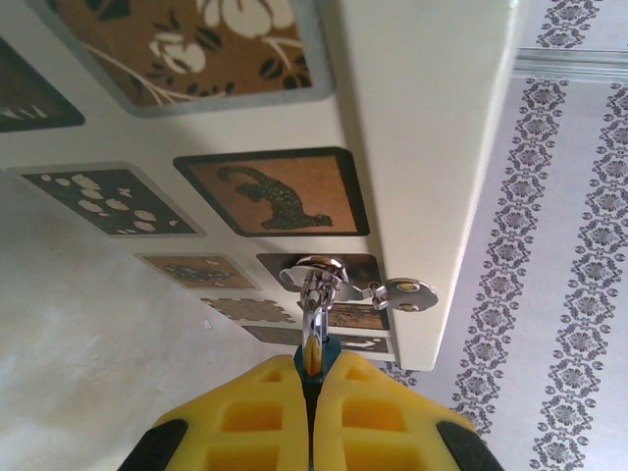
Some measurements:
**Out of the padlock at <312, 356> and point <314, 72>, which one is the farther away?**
padlock at <312, 356>

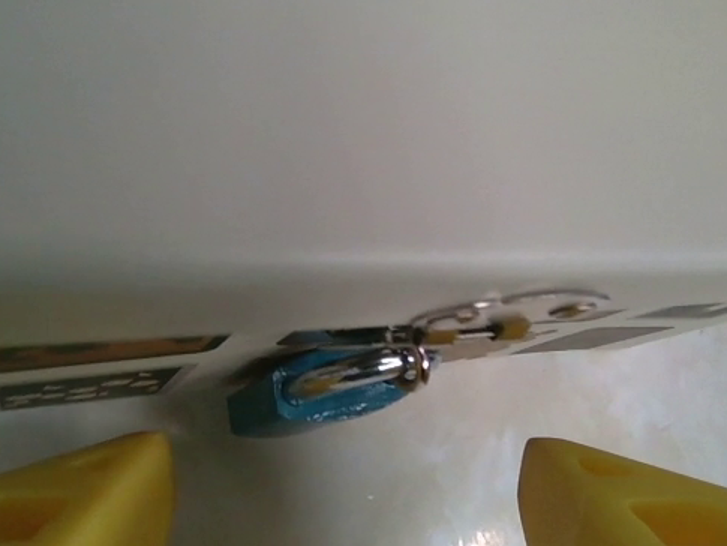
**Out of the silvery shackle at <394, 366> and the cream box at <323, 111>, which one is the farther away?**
silvery shackle

